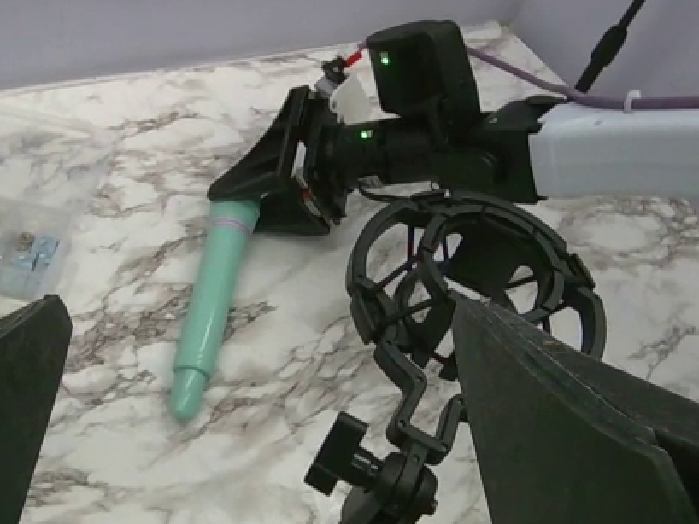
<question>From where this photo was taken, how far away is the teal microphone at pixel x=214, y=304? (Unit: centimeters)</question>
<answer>53.6 centimeters.</answer>
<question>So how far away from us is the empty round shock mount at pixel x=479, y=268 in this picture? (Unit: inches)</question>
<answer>10.4 inches.</answer>
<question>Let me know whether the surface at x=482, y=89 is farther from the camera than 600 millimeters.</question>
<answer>Yes.</answer>
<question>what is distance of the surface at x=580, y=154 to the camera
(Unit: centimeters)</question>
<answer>45.6 centimeters.</answer>
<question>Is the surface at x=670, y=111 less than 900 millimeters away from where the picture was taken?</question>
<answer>Yes.</answer>
